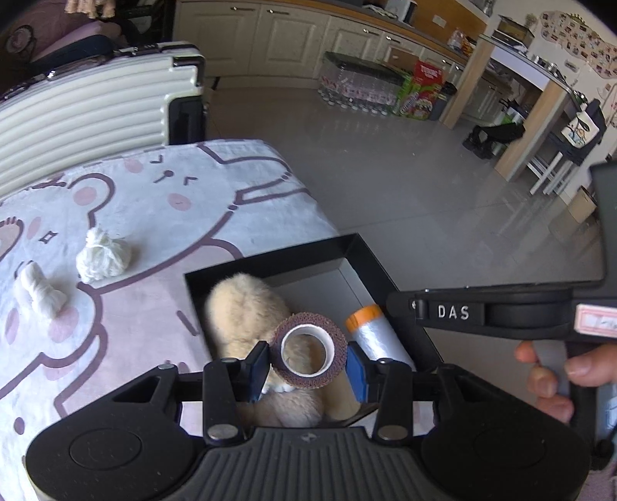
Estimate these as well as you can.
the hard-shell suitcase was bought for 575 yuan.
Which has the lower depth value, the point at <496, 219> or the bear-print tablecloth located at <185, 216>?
The bear-print tablecloth located at <185, 216>.
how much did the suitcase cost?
it cost 575 yuan.
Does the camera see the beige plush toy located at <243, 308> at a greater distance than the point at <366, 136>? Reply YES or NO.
NO.
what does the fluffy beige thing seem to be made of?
it seems to be made of soft plush fabric.
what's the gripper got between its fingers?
it's got a brown ring that looks like a roll of tape.
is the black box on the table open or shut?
it's open, and you can see the things inside it.
